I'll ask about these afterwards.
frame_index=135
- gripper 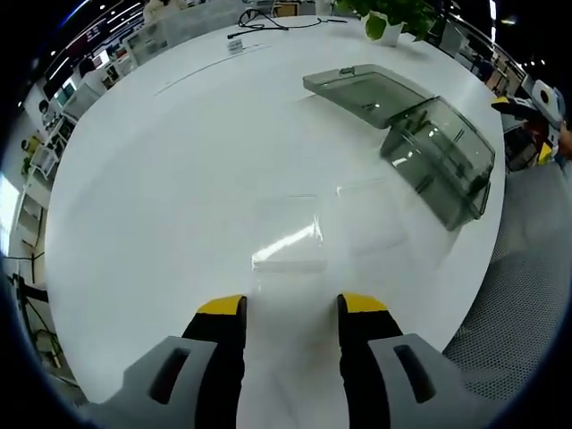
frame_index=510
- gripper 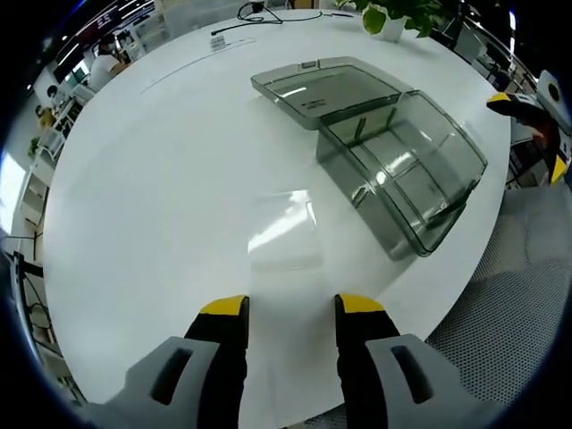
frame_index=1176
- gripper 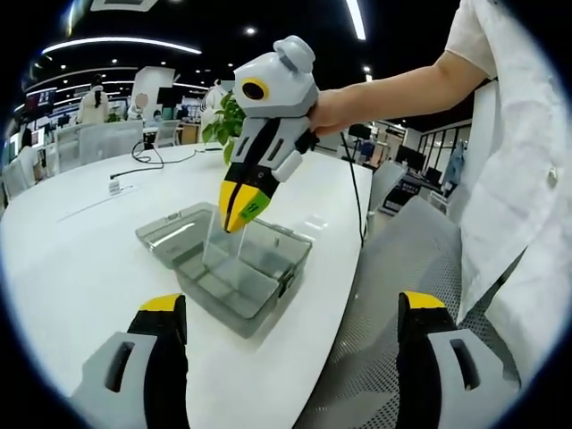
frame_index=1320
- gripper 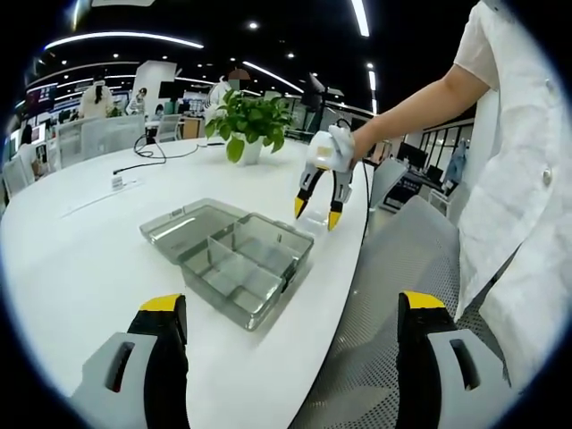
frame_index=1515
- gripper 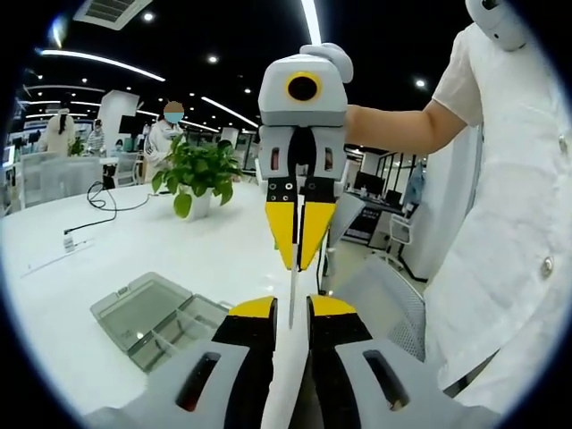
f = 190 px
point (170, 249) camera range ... 42.2 cm
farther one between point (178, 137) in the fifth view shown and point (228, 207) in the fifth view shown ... point (228, 207) in the fifth view shown
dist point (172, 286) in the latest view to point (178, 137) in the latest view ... 59.2 cm
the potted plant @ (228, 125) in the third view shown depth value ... 63.0 cm
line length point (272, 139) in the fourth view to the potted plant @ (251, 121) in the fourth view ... 11.7 cm
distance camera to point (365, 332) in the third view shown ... 18.2 cm
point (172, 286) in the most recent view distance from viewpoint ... 26.6 cm
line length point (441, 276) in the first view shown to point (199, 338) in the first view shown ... 18.9 cm
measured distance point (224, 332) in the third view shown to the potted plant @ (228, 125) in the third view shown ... 67.5 cm
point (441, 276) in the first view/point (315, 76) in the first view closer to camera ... point (441, 276) in the first view
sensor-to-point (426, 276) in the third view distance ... 17.4 cm
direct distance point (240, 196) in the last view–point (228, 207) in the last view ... 34.6 cm
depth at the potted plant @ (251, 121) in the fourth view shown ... 63.0 cm
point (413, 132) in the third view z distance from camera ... 492.3 cm
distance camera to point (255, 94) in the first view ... 21.9 cm
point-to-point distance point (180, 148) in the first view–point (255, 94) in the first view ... 12.5 cm
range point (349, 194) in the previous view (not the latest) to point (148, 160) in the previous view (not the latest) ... 77.2 cm
